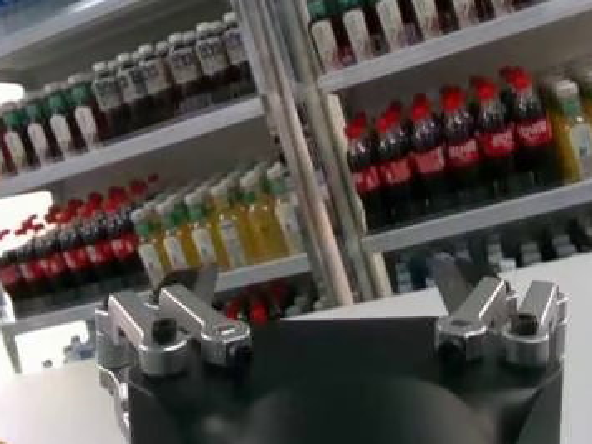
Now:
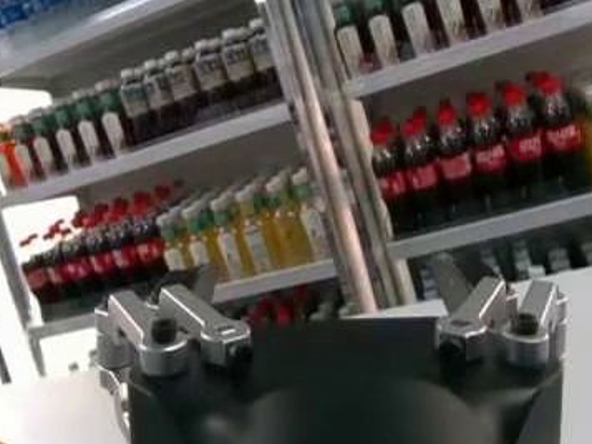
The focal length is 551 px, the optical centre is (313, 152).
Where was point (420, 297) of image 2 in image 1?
[395, 291]
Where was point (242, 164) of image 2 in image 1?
[217, 159]
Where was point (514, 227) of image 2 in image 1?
[487, 221]
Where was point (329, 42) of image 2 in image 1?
[304, 36]
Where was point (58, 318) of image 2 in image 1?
[31, 315]
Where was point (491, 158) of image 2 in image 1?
[464, 152]
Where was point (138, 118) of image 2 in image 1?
[111, 112]
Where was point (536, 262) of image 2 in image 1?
[508, 255]
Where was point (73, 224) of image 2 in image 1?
[46, 219]
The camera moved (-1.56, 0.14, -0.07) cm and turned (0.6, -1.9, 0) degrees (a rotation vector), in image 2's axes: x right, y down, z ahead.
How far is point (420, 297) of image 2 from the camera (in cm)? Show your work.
Match in image 1: (395, 291)
Lens distortion: small
Corrected for the turn = (395, 291) rotated by (-0.6, 1.9, 0) degrees = (414, 298)
Shift in x = 414 - 420 = -6 px, too small to triangulate
Depth by eye ≈ 132.0 cm
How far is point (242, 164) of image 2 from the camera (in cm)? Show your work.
Match in image 1: (217, 159)
Lens distortion: small
Corrected for the turn = (217, 159) rotated by (-0.6, 1.9, 0) degrees = (236, 165)
Shift in x = 236 - 242 = -6 px, too small to triangulate
Depth by eye ≈ 159.0 cm
